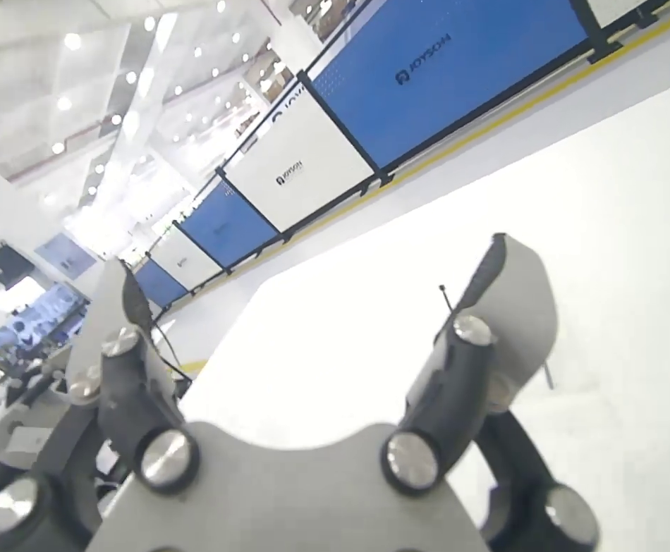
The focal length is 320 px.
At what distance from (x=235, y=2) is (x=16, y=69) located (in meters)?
3.087

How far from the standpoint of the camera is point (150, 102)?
4385 millimetres

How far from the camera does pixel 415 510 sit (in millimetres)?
60

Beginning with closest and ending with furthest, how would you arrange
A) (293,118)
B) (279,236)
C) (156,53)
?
1. (293,118)
2. (279,236)
3. (156,53)

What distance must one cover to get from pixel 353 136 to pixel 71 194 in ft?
15.284

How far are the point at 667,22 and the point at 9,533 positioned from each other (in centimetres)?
222.0

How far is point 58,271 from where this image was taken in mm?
3251

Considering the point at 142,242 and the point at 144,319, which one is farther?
the point at 142,242

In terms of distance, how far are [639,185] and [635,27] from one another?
1799 mm

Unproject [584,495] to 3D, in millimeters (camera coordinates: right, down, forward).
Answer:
(134, 116, 195)

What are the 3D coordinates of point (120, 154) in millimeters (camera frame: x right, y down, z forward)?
(-3438, -1953, 4617)

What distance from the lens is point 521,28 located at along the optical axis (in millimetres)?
1468

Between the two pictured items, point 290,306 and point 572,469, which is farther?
point 290,306

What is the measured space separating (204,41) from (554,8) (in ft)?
16.089

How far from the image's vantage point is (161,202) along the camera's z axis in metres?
5.080

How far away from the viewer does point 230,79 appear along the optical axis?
478.2cm

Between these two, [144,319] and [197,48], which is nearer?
[144,319]

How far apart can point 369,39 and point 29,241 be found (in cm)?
380.3

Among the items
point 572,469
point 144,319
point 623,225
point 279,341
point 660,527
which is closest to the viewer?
point 144,319

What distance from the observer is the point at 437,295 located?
15.21 inches

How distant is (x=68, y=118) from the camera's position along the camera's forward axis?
150.24 inches

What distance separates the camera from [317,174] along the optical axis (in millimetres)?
2424

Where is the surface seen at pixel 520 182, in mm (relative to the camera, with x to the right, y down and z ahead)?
(242, -126, 411)
